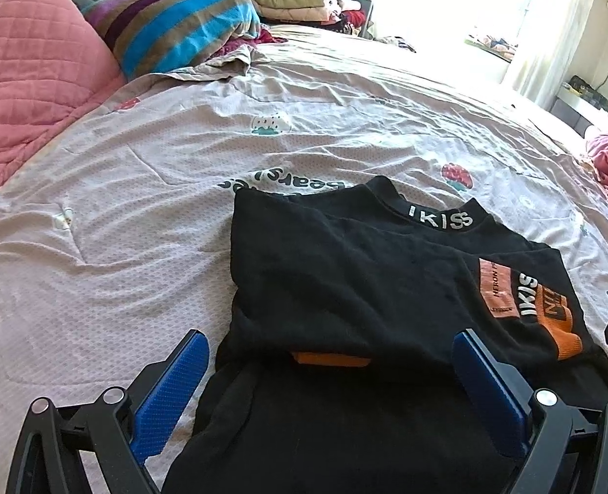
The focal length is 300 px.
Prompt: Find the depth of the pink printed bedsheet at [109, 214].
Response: approx. 25.3 cm

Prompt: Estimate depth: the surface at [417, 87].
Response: approx. 75.1 cm

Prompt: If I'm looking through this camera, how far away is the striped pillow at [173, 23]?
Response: approx. 48.6 cm

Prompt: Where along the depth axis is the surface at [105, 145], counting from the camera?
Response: approx. 32.4 cm

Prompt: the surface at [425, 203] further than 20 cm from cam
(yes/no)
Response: yes

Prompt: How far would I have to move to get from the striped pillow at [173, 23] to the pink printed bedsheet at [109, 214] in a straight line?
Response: approx. 52.7 cm

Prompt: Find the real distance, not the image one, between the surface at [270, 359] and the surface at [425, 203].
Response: approx. 27.0 cm

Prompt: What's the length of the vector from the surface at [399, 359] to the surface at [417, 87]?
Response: approx. 83.7 cm

